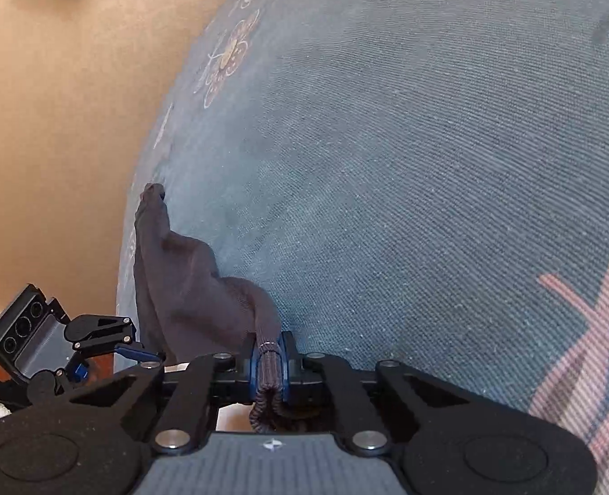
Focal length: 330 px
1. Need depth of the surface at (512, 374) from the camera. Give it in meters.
0.069 m
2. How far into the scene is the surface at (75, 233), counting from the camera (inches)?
64.8 in
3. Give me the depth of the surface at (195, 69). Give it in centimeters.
64.5 cm
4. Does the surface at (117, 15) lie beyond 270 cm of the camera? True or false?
false
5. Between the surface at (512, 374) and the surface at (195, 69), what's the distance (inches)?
30.6 in
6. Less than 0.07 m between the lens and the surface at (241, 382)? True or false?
false
